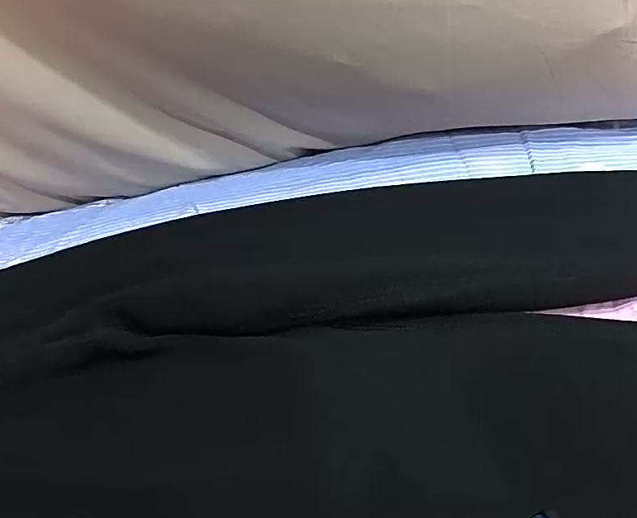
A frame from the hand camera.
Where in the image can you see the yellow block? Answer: I can't tell, because I don't see any yellow block.
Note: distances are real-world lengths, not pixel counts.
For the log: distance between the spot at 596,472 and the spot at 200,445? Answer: Somewhere around 6.9 inches.
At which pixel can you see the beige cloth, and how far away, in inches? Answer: 316,15, 14.3 inches
